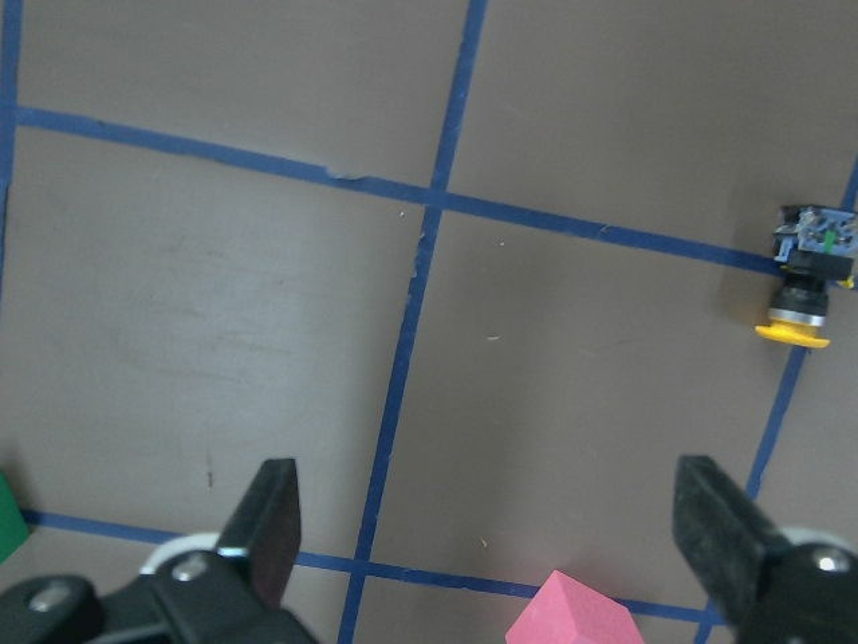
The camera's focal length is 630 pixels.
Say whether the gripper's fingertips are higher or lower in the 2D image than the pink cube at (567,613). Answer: Higher.
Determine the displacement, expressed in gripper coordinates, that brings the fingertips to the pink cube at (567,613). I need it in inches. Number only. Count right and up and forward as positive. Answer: 2.4, -6.9, 7.1
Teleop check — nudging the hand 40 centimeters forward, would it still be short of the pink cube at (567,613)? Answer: No.
